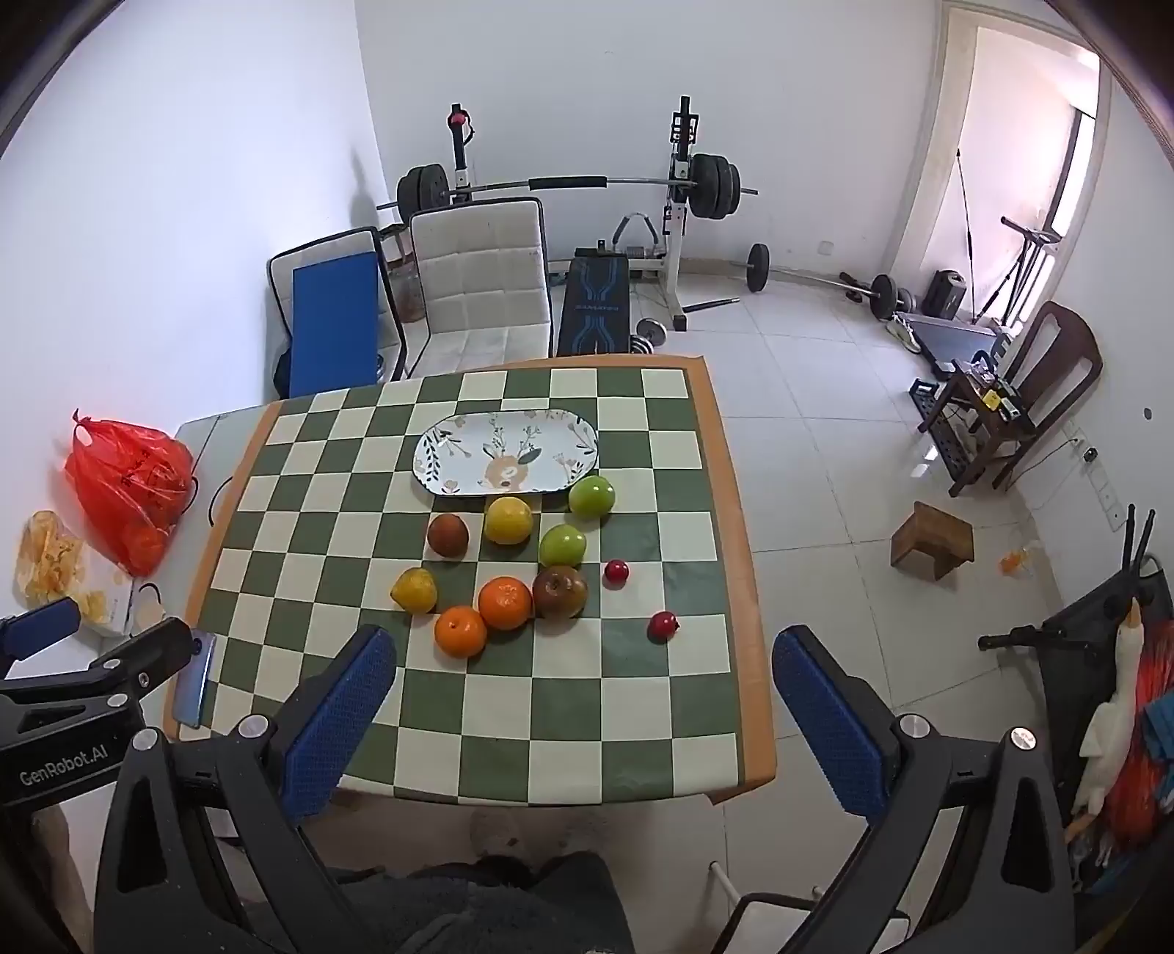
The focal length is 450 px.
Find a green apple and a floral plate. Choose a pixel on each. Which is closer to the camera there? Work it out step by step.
Green apple: pixel (560, 548), depth ≈ 54.4 cm
Floral plate: pixel (499, 452), depth ≈ 67.3 cm
Depths: 54.4 < 67.3
Answer: green apple
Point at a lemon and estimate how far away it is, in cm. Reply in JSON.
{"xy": [413, 591], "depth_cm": 50.8}
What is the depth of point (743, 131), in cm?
161.5
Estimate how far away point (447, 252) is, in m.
1.16
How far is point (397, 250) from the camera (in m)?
1.88
